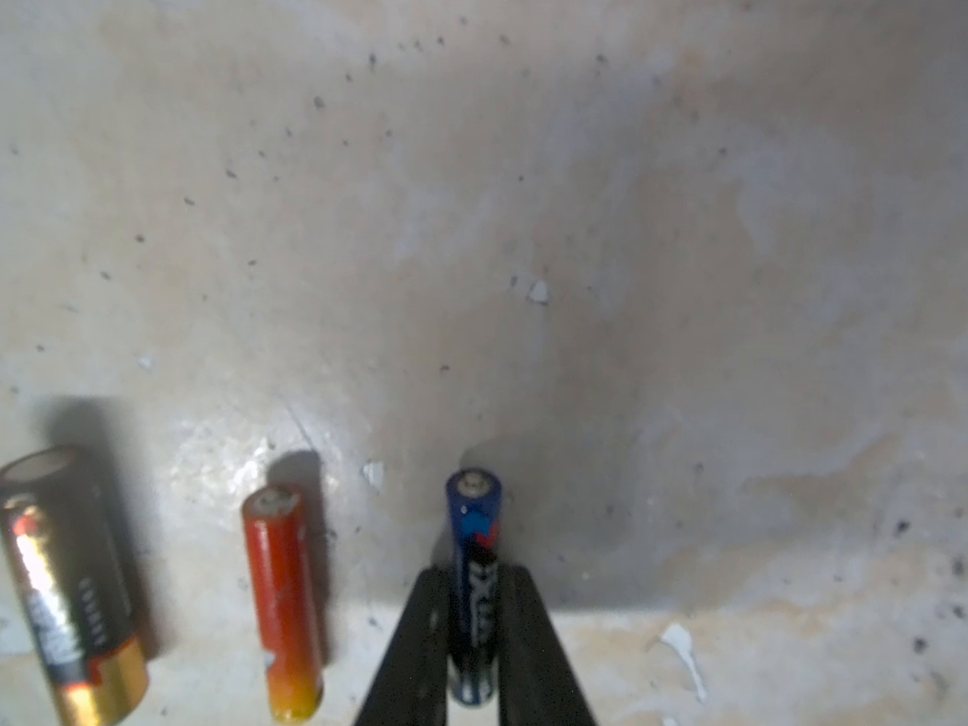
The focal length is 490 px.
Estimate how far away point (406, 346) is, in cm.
8.4
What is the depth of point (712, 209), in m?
0.079
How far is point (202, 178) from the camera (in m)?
0.077
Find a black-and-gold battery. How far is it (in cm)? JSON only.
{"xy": [43, 492], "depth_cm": 7.7}
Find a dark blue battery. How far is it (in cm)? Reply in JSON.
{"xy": [473, 488], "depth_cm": 8.5}
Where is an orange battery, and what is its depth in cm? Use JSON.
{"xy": [275, 528], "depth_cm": 8.2}
